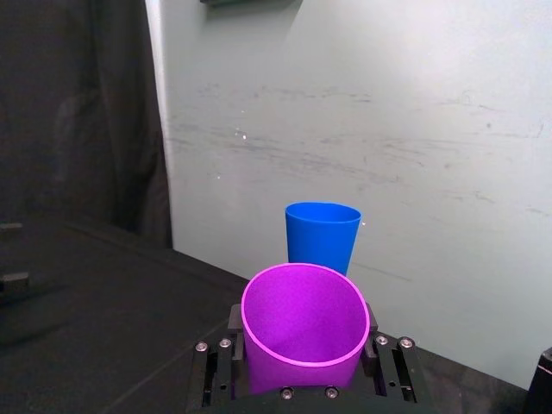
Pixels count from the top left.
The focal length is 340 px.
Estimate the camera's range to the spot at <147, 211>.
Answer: roughly 0.986 m
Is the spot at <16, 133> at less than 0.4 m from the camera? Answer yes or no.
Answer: no
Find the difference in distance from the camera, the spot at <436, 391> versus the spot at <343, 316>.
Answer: roughly 0.175 m
